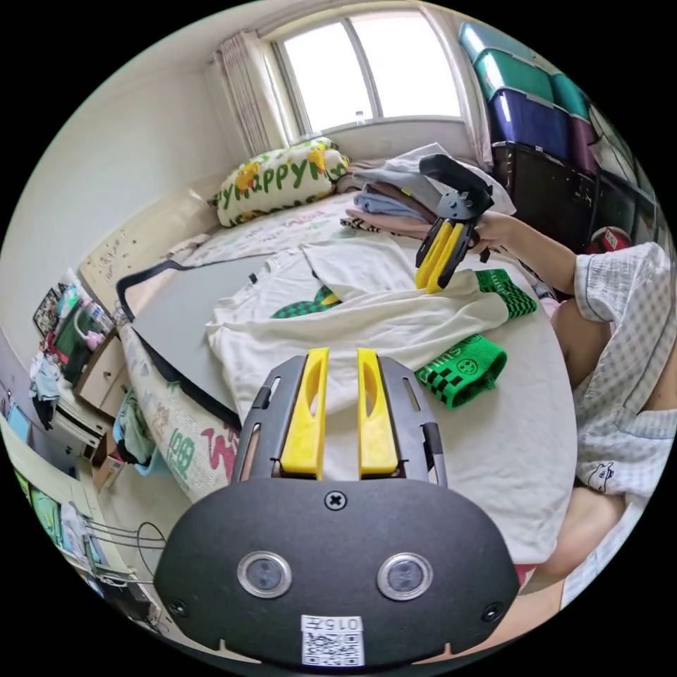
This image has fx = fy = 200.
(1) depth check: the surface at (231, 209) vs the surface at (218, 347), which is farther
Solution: the surface at (231, 209)
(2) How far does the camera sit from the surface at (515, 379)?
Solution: approx. 7.7 inches
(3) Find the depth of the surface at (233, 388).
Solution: approx. 11.3 inches
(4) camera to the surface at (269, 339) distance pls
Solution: approx. 13.4 inches
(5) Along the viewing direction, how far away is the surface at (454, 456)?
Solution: approx. 6.5 inches
